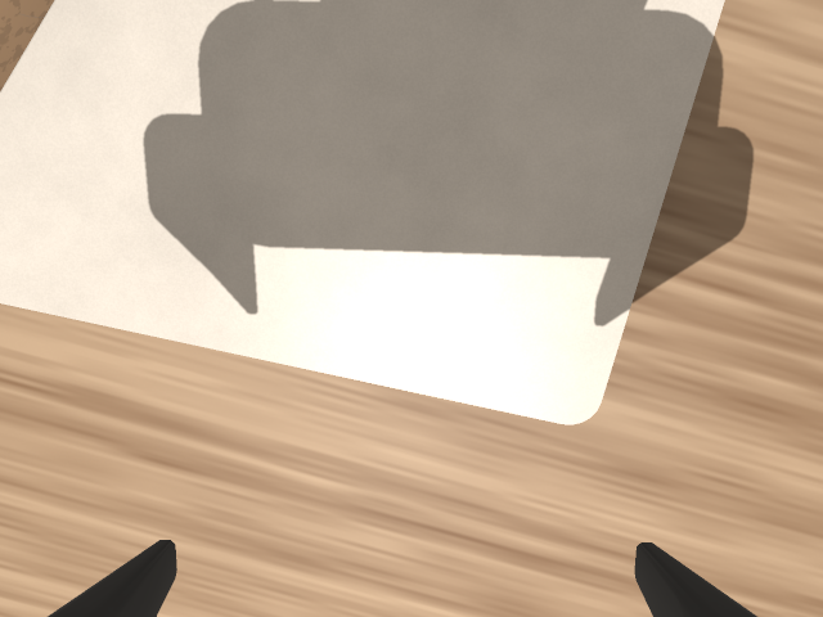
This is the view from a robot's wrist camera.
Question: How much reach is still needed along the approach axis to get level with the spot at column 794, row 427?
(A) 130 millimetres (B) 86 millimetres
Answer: B

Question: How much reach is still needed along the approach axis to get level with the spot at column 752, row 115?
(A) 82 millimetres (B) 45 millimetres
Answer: A

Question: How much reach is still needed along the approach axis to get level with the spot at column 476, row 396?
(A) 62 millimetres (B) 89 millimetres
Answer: B

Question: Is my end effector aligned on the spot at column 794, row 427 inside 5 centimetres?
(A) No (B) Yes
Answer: A

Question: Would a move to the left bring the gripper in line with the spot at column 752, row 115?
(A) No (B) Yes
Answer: A

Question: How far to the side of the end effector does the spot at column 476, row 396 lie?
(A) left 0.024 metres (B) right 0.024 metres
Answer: B

